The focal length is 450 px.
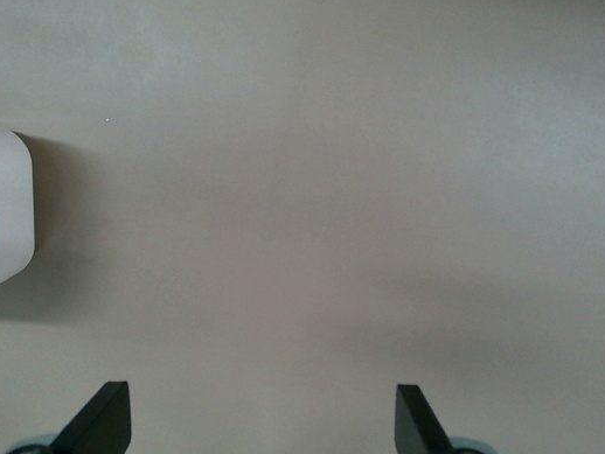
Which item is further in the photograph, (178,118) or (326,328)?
(326,328)

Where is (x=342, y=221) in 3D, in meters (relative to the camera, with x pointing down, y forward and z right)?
(-0.008, 0.603, 0.053)

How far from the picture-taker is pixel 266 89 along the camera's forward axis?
570 millimetres

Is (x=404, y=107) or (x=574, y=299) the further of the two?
(x=574, y=299)

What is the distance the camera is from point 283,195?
0.596m

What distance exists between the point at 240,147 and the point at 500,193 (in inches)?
13.62

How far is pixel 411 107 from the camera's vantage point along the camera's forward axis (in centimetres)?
57.4

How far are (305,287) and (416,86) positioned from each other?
0.299m

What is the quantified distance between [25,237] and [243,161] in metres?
0.289

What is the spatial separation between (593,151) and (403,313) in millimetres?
325

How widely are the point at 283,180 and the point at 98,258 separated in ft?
0.903

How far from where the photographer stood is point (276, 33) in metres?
0.557

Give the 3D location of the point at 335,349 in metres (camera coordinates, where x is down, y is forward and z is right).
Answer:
(0.174, 0.638, 0.047)

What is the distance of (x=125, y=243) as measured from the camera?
23.97 inches

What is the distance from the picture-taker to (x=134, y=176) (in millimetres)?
591

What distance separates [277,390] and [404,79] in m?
0.460

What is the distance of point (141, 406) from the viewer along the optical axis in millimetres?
657

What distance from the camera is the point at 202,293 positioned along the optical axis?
622 millimetres

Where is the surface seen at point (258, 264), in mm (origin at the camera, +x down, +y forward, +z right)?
(51, 614, -60)

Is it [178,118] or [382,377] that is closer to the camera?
[178,118]

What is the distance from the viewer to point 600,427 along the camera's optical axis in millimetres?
662
